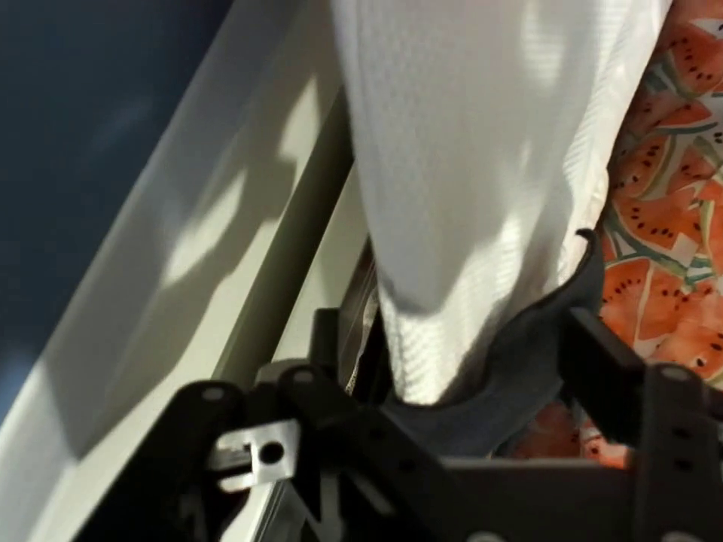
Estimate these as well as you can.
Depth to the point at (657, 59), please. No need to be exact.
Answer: approximately 22 in
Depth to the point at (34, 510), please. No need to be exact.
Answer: approximately 4 in
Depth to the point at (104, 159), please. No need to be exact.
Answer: approximately 4 in
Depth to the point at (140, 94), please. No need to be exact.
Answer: approximately 4 in
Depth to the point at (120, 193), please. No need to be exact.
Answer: approximately 4 in
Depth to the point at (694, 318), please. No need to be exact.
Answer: approximately 17 in
